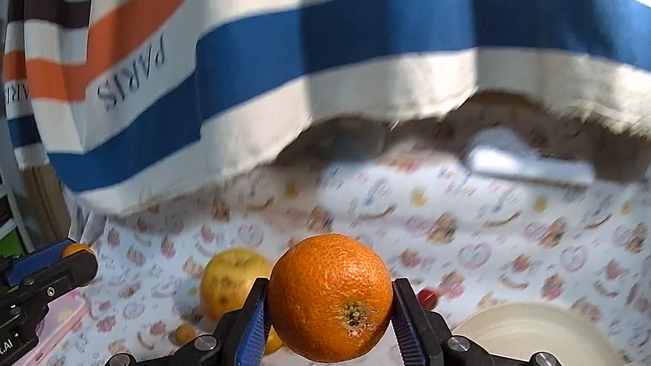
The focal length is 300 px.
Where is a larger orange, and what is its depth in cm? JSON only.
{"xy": [330, 288], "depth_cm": 9.6}
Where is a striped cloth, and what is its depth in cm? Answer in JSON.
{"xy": [273, 11], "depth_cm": 19.5}
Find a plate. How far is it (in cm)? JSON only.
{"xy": [516, 331], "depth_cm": 23.6}
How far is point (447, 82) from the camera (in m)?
0.202
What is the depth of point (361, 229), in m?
0.319
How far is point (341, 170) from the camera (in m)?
0.303
